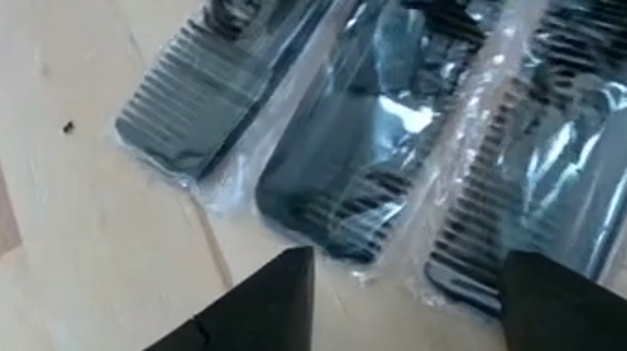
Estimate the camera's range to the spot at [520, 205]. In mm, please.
112 millimeters
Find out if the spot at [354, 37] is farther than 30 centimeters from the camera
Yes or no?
no
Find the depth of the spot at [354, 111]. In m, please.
0.127 meters
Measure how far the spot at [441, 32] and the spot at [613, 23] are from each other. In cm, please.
3.4 centimeters
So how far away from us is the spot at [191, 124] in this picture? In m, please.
0.138 meters
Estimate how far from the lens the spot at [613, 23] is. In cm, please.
11.6 centimeters
